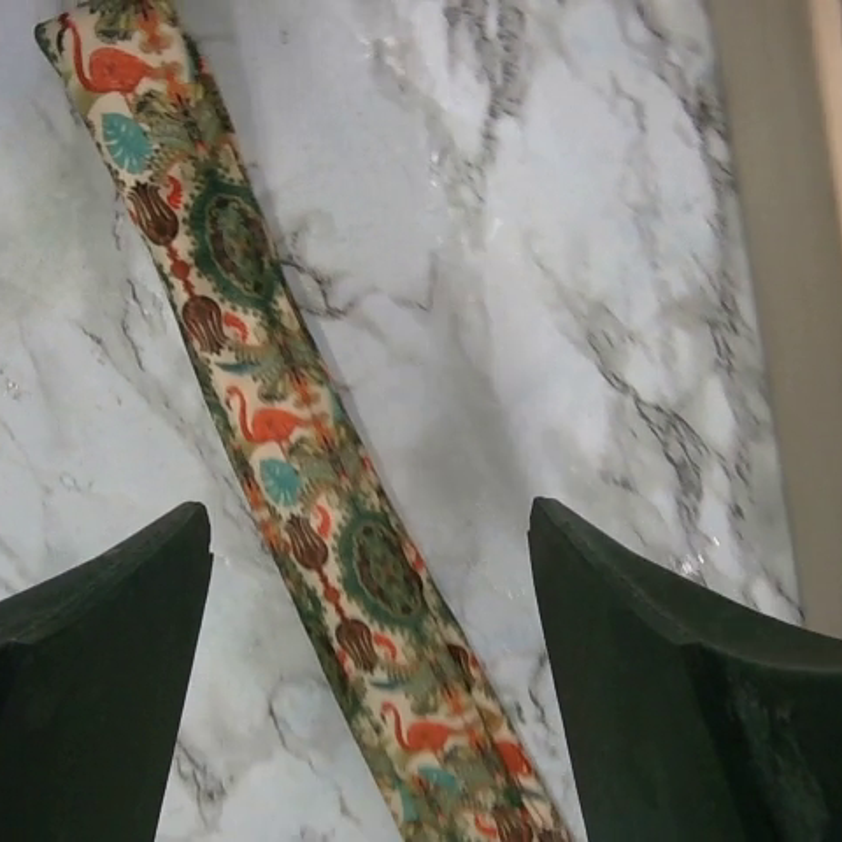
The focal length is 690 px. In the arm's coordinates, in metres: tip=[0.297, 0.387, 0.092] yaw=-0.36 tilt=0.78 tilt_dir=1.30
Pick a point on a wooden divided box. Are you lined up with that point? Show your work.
Wooden divided box: at (813, 316)
Going straight down, the gripper lands at: (396, 462)
Offset right in the image ≈ 0.109 m
Offset up in the image ≈ 0.043 m
Image right, in the arm's axes = (cos(yaw), sin(yaw)) = (cos(-0.36), sin(-0.36)) = (0.936, -0.352)
Image up, in the arm's axes = (-sin(yaw), cos(yaw)) = (0.352, 0.936)
Move = offset right × image right + offset up × image up = 0.109 × (0.936, -0.352) + 0.043 × (0.352, 0.936) = (0.117, 0.002) m
New position = tip + move = (0.297, 0.387) + (0.117, 0.002) = (0.414, 0.389) m
Distance to move = √(0.117² + 0.002²) = 0.117 m
Lined up (within 0.02 m)? 0.117 ≥ 0.02, so no
